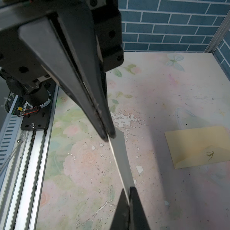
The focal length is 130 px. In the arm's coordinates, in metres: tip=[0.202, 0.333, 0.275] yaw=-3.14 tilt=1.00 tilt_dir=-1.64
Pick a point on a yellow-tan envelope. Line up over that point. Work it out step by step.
Yellow-tan envelope: pixel (201, 146)
Going straight down, the gripper lands at: (113, 199)
Gap right in the picture ~ 0.271 m
Gap up in the picture ~ 0.136 m
Picture right, in the arm's axes = (cos(yaw), sin(yaw)) = (cos(-3.14), sin(-3.14)) = (-1.000, -0.002)
Picture up, in the arm's axes = (-sin(yaw), cos(yaw)) = (0.002, -1.000)
Move = gap right * picture right + gap up * picture up = 0.271 * (-1.000, -0.002) + 0.136 * (0.002, -1.000) = (-0.271, -0.137) m
New position = tip + move = (0.202, 0.333) + (-0.271, -0.137) = (-0.069, 0.196) m
Length of the move = sqrt((-0.271)**2 + (-0.137)**2) = 0.304 m
Already lined up (within 0.02 m)? 0.304 >= 0.02, so no
